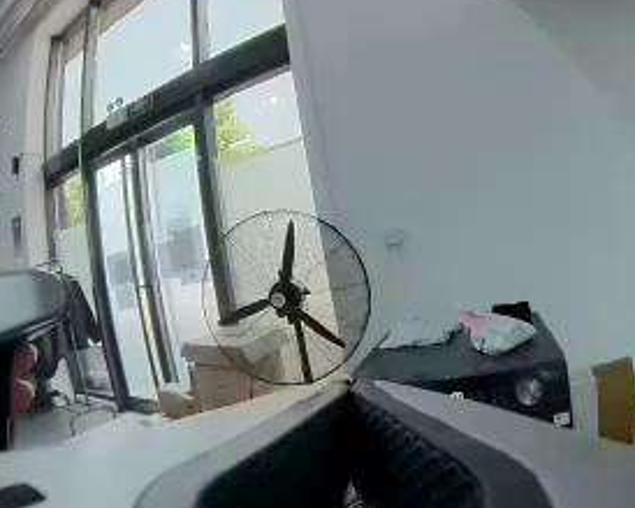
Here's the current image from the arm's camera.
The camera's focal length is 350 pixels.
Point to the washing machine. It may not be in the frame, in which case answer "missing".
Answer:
(480, 374)
